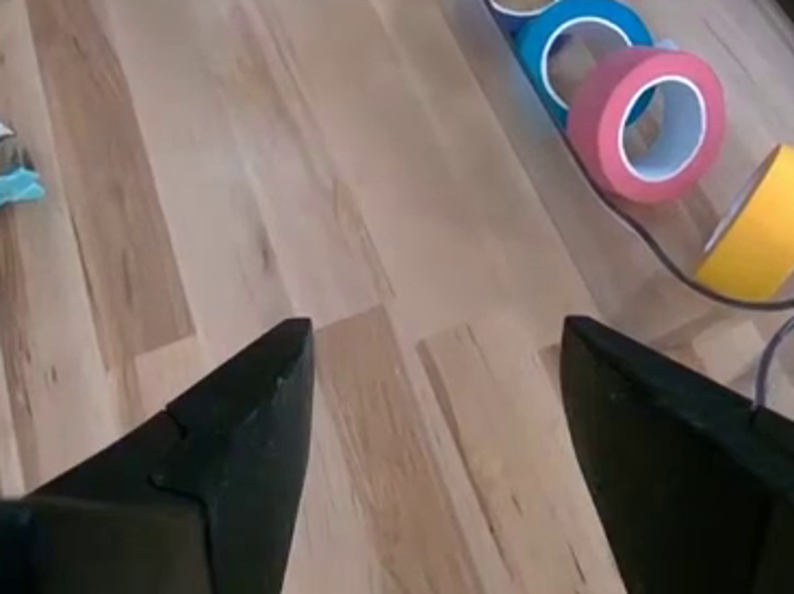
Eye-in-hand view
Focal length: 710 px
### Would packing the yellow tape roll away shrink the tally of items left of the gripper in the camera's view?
no

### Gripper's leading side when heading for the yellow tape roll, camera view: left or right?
right

